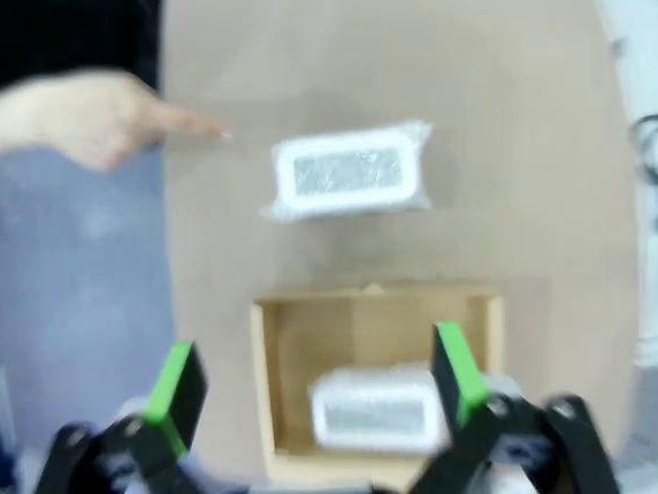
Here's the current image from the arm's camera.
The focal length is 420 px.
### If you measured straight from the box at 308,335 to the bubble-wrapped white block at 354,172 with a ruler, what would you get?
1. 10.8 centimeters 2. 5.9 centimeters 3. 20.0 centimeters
3. 20.0 centimeters

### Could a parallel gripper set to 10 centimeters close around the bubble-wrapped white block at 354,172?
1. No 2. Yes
2. Yes

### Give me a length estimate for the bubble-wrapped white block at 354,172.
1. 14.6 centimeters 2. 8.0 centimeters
1. 14.6 centimeters

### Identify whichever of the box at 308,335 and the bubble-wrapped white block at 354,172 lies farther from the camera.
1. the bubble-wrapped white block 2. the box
2. the box

